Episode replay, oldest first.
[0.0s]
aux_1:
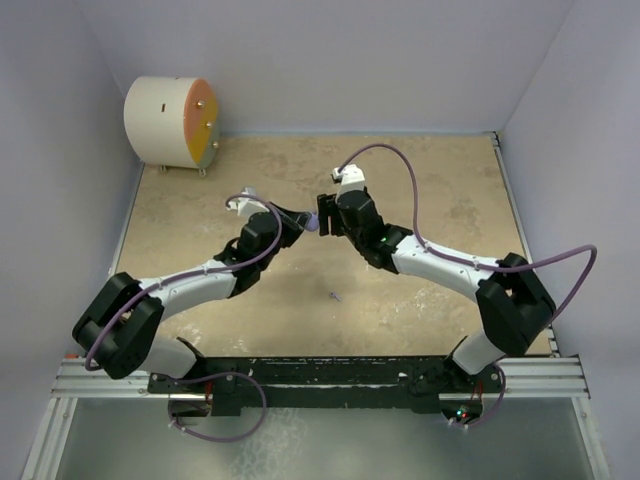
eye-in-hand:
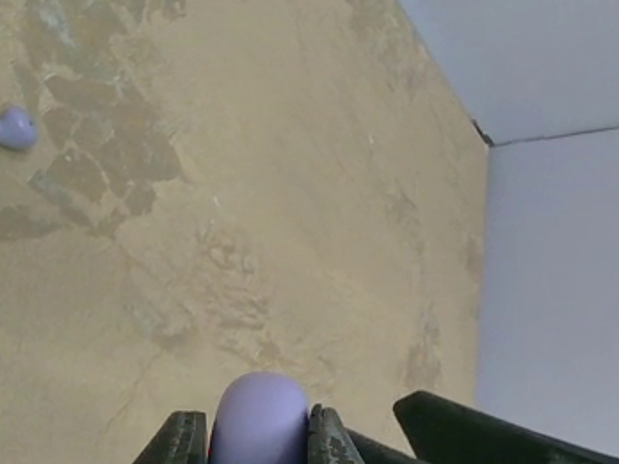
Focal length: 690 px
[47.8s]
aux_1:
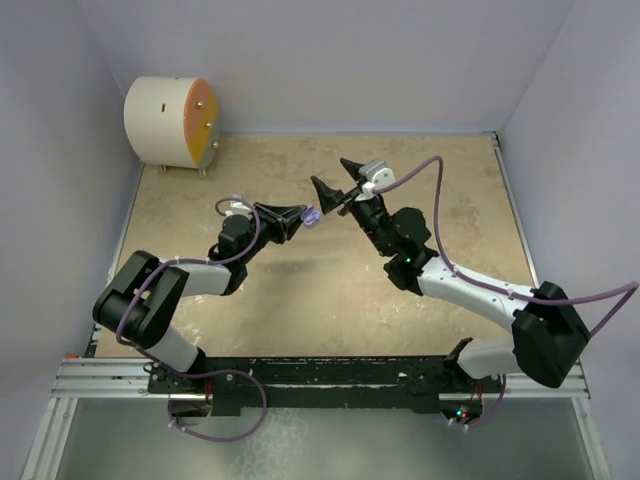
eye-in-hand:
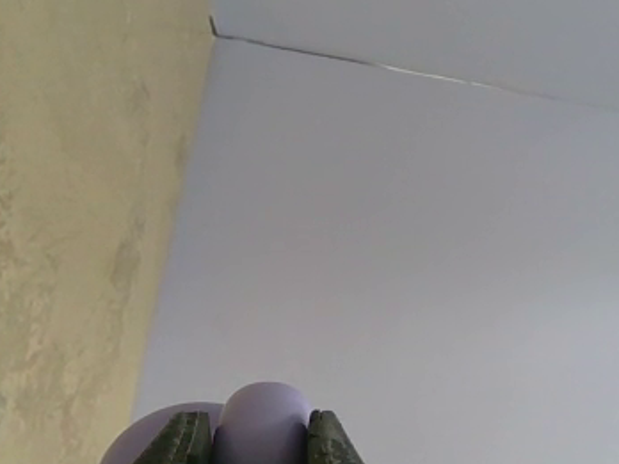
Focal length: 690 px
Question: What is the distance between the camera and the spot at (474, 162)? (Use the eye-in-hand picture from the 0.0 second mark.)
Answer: The camera is 30.7 inches from the spot at (474, 162).

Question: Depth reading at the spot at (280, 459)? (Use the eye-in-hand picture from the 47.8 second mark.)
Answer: Looks like 5.2 inches.

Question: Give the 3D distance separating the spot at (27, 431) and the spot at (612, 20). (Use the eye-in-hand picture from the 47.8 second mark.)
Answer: About 25.5 inches.

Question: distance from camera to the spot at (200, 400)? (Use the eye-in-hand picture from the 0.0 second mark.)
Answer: About 13.7 inches.

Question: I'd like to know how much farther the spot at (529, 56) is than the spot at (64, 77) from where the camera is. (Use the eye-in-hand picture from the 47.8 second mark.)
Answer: Around 15.3 inches deeper.

